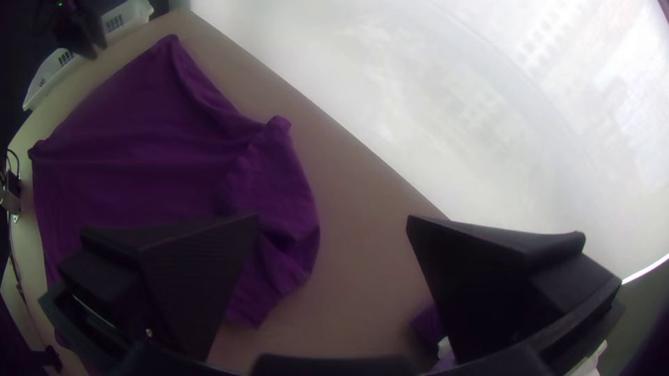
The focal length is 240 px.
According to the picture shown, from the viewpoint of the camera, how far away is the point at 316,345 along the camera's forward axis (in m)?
0.23

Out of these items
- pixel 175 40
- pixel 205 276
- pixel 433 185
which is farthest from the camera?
pixel 433 185

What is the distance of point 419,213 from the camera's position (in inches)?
13.84

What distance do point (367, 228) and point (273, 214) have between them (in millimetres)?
132

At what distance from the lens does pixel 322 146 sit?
370 millimetres

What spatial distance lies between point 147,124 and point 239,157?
179 mm

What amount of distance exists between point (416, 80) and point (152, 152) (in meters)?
0.52

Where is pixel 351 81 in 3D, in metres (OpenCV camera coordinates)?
(0.041, -0.198, 0.581)

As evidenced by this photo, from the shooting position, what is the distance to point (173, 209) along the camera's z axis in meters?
0.25

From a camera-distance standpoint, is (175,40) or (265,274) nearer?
(265,274)

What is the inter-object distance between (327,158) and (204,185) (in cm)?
18.3

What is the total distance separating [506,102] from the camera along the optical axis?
39.1 centimetres

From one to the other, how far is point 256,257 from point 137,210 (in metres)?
0.18

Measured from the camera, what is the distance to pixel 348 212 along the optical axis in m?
0.33

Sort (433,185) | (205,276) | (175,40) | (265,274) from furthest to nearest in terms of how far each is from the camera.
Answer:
(433,185), (175,40), (265,274), (205,276)

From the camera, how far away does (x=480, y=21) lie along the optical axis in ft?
1.14

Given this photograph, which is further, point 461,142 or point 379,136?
point 379,136

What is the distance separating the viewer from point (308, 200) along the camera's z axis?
295mm

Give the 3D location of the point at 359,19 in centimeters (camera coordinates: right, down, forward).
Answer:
(5.7, -32.3, 48.4)

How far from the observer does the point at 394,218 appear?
0.34 meters

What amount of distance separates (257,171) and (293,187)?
51mm

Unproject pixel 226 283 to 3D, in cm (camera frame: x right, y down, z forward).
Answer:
(-4.0, 4.5, 7.3)
